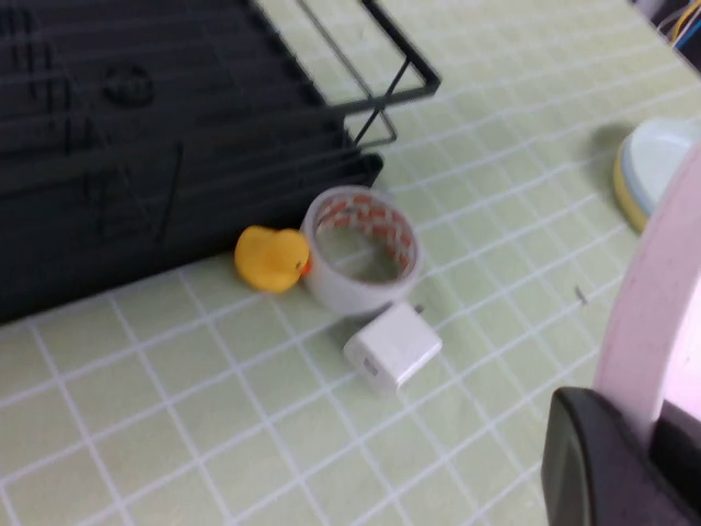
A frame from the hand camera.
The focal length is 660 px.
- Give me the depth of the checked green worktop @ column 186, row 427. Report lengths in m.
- The checked green worktop @ column 186, row 427 is at a depth of 0.400 m.
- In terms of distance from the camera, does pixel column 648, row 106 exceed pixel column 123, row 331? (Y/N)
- Y.
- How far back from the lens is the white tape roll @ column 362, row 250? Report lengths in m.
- The distance between the lens and the white tape roll @ column 362, row 250 is 0.524 m.
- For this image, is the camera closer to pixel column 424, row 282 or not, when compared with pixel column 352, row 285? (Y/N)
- N.
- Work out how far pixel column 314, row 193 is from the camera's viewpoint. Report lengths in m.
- The camera depth at pixel column 314, row 193 is 0.502 m.
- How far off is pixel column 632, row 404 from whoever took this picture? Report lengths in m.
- In this image, the depth of pixel column 632, row 404 is roughly 0.103 m.
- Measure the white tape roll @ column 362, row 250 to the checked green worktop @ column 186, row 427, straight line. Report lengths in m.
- Measured in 3D, the distance from the white tape roll @ column 362, row 250 to the checked green worktop @ column 186, row 427 is 0.199 m.
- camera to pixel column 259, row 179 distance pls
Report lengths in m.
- From the lens, pixel column 259, row 179 is about 0.497 m away.
